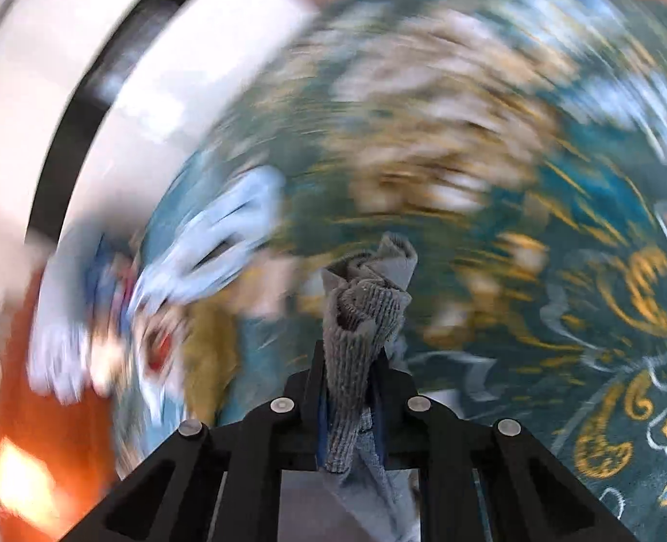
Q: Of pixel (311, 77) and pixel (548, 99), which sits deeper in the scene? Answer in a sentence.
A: Of pixel (311, 77) and pixel (548, 99), the one sitting further away is pixel (311, 77).
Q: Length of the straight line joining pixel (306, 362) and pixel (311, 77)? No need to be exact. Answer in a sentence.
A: Between pixel (306, 362) and pixel (311, 77), the distance is 65 cm.
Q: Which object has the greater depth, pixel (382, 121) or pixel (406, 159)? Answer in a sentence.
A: From the camera's viewpoint, the farther of pixel (382, 121) and pixel (406, 159) is pixel (382, 121).
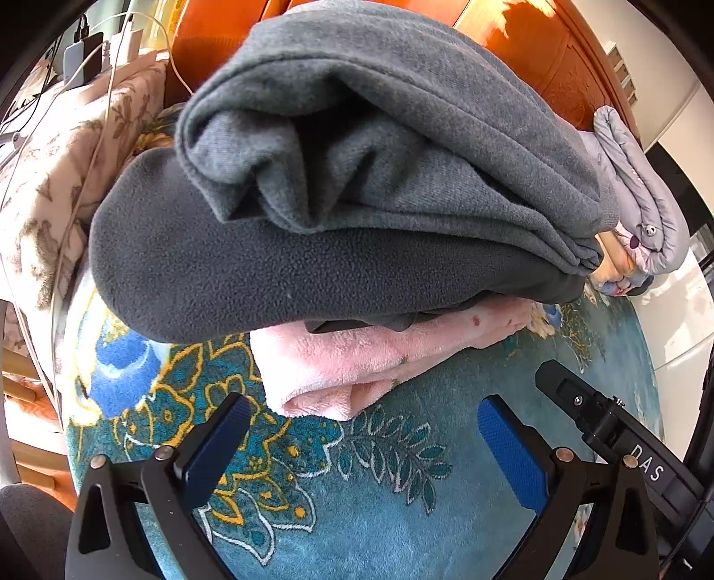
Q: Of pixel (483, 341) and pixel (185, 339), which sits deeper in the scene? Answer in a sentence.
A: Of pixel (483, 341) and pixel (185, 339), the one sitting further away is pixel (483, 341).
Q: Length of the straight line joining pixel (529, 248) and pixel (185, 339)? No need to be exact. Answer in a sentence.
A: Between pixel (529, 248) and pixel (185, 339), the distance is 15 cm.
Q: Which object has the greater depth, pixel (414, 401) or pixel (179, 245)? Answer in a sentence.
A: From the camera's viewpoint, the farther of pixel (414, 401) and pixel (179, 245) is pixel (414, 401).
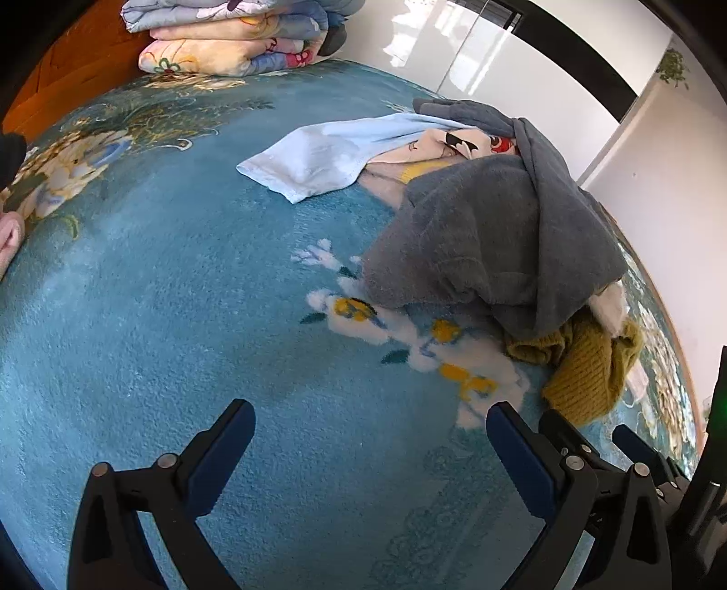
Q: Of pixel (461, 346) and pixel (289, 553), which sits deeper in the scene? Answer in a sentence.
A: Of pixel (461, 346) and pixel (289, 553), the one sitting further away is pixel (461, 346).
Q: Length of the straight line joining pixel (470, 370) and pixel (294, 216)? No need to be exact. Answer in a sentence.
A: Between pixel (470, 370) and pixel (294, 216), the distance is 17 cm.
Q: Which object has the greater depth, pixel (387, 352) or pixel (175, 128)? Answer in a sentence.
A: From the camera's viewpoint, the farther of pixel (387, 352) and pixel (175, 128) is pixel (175, 128).
